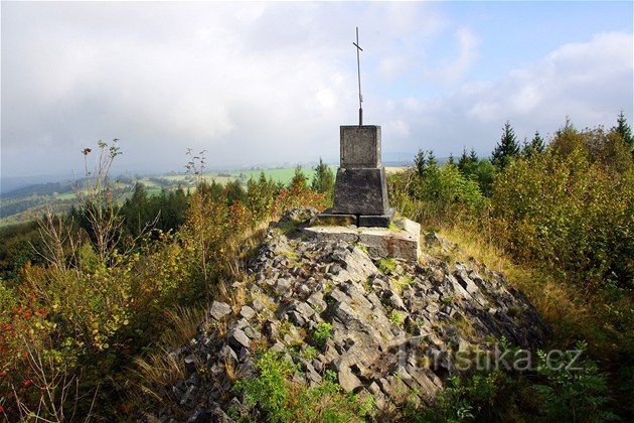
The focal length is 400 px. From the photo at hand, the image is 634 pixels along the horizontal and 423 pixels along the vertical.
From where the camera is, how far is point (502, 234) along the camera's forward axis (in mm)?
9789

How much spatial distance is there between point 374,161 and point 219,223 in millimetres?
6432

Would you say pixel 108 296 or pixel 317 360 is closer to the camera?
pixel 317 360

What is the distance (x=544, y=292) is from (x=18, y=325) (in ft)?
28.9

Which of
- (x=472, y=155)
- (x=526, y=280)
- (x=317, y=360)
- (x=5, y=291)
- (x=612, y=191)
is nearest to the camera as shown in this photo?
(x=317, y=360)

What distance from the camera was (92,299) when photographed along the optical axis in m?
6.34

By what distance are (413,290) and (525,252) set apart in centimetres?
437

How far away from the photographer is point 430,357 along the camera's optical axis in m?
4.95

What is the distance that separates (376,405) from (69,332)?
4817 millimetres

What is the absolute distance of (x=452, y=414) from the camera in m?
4.15

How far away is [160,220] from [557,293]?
37.4 meters

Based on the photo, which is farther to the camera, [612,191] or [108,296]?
[612,191]

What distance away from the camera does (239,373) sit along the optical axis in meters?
4.14

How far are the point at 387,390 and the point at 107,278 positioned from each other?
15.6 ft

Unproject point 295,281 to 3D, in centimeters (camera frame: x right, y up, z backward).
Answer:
(-31, -101, -582)

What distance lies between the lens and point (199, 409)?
392cm

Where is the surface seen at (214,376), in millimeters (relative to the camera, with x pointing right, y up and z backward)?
(-1078, -1736, -4246)

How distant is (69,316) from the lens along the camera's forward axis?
602cm

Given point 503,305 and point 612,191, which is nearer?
point 503,305

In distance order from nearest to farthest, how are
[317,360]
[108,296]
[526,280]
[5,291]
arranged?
[317,360]
[108,296]
[526,280]
[5,291]

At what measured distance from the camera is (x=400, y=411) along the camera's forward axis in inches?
165

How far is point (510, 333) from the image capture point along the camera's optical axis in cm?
605

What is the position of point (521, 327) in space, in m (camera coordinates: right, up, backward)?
(3.21, -1.82, -6.30)
